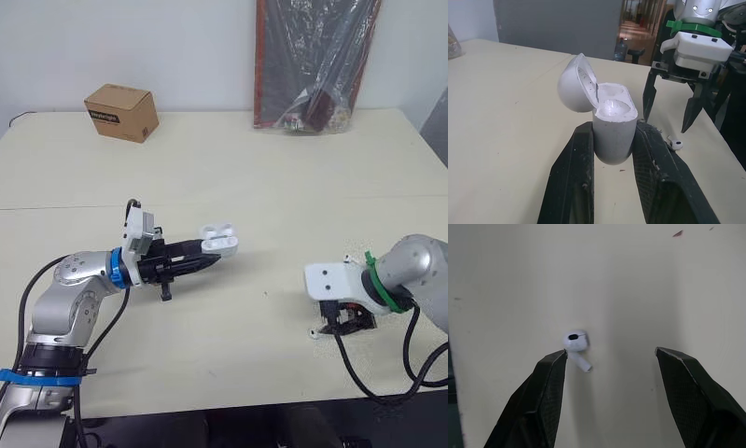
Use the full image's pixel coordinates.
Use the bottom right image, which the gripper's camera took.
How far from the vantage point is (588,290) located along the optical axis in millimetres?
119

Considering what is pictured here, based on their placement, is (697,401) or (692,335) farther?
(692,335)

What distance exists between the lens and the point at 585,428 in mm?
122

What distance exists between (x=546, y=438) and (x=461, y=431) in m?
0.097

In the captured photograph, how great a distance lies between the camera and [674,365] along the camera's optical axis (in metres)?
0.080

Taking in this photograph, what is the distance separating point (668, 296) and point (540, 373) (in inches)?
3.73

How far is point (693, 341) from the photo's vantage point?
12.0 centimetres

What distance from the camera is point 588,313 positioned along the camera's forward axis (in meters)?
0.119

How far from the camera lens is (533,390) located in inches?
2.52

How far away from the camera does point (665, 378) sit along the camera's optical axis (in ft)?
0.302

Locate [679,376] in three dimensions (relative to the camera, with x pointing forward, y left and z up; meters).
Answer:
(0.076, -0.034, -0.016)

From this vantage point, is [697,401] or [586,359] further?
[586,359]

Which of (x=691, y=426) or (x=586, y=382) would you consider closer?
(x=691, y=426)

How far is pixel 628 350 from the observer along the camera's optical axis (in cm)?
12.0

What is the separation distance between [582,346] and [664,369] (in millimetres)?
51

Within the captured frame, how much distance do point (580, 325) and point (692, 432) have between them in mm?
82

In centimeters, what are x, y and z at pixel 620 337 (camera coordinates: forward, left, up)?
(12.0, -1.5, 0.0)
